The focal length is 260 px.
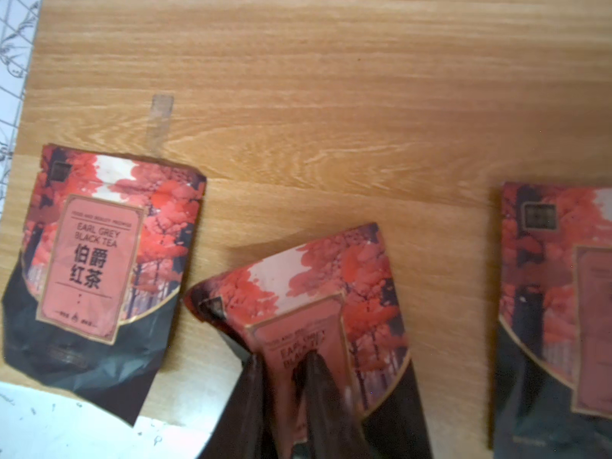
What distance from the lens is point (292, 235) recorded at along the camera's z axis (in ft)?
0.338

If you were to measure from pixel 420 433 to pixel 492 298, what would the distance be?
0.051 metres

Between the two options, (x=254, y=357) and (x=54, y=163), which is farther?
(x=54, y=163)

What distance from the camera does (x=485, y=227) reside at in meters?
0.102

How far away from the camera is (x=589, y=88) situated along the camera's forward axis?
10.8cm

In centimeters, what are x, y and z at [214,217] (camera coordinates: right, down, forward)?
(-3.8, -0.5, 10.4)

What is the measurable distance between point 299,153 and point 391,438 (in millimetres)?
102

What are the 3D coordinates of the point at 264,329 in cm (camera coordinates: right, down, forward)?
(-1.4, 3.0, 8.4)

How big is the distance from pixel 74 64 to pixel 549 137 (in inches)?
8.14

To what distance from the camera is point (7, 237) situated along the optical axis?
4.30 inches

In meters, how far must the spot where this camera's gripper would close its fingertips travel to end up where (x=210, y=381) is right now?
0.033

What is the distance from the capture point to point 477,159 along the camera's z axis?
10.5 centimetres

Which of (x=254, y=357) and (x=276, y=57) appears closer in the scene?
(x=254, y=357)

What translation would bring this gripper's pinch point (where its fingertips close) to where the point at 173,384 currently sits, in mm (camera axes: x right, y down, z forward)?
(-47, 11, 8)

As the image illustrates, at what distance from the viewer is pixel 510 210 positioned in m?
0.101

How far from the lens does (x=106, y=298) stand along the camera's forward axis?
96 millimetres

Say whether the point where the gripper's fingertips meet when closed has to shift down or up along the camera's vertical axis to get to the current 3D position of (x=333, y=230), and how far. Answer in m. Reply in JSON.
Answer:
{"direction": "up", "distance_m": 0.049}

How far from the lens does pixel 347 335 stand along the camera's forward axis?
3.58 inches

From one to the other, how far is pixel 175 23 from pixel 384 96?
0.101 metres

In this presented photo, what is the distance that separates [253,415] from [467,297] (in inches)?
3.21

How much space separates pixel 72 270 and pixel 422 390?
142 mm

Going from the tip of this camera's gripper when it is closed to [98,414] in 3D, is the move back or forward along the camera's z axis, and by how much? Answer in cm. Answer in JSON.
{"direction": "forward", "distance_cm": 1.7}

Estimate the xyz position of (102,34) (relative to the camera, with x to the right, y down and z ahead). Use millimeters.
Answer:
(-98, -87, 114)

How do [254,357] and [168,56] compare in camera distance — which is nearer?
[254,357]

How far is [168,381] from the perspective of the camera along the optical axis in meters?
0.104
